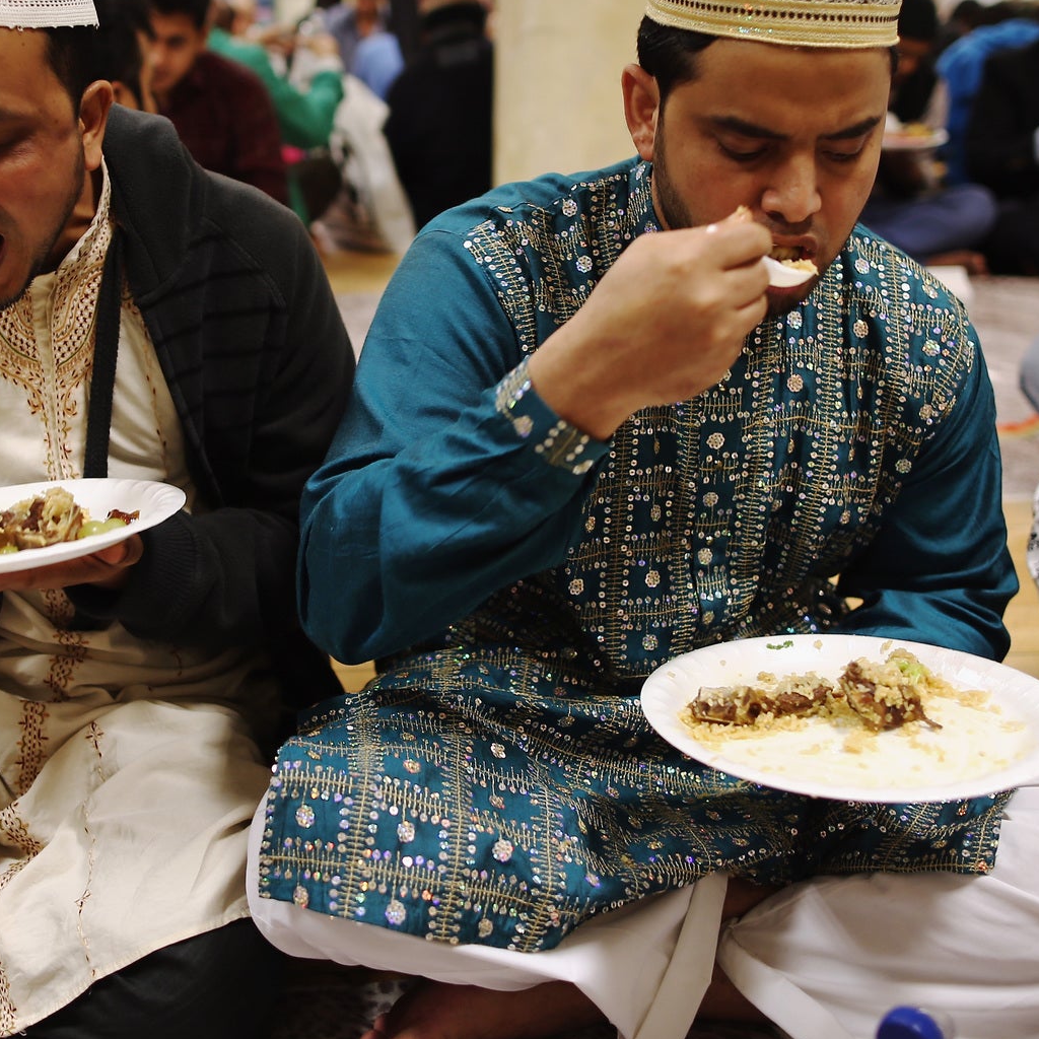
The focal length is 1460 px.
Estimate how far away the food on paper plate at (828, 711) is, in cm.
149.7
